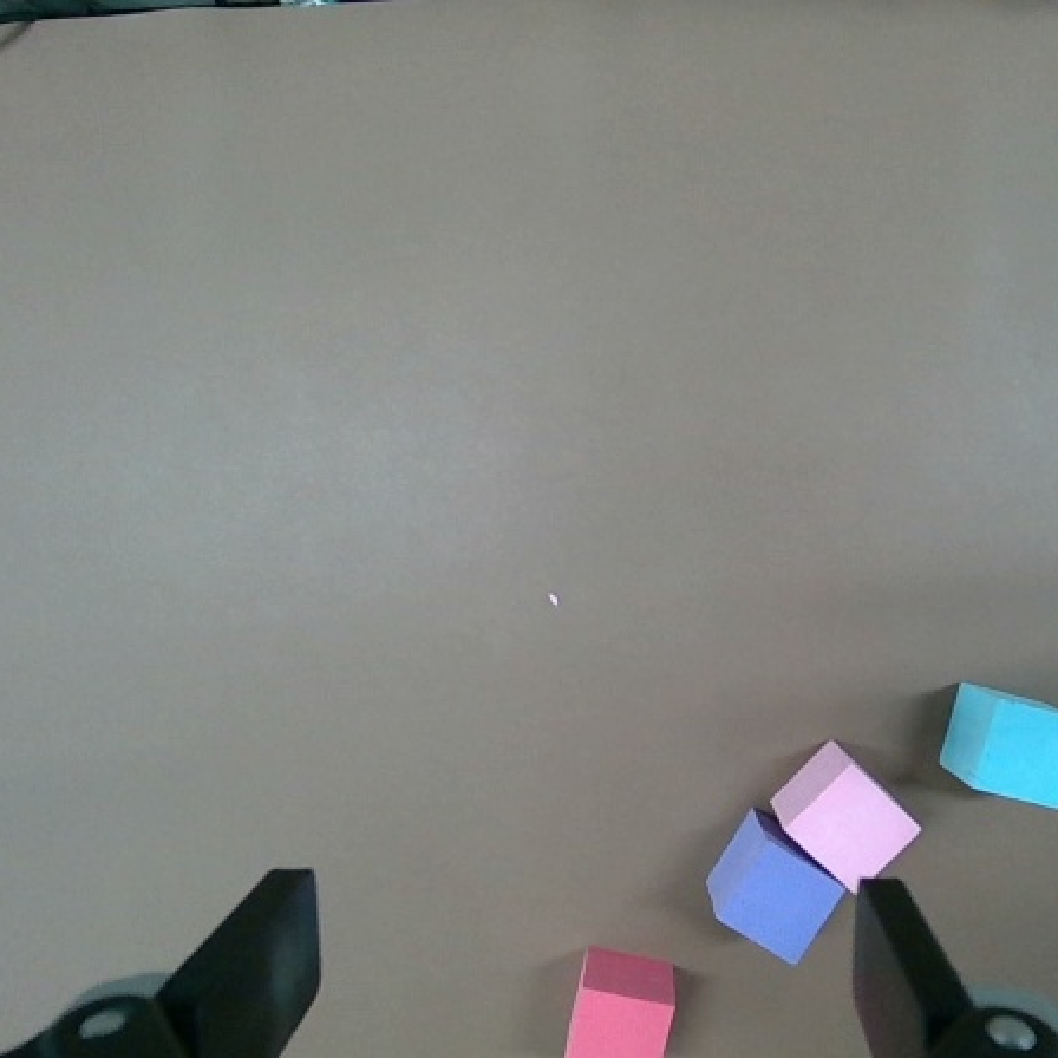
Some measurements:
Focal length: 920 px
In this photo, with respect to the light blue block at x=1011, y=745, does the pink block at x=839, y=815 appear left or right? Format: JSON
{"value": "left"}
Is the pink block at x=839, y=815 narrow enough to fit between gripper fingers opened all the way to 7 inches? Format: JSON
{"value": true}
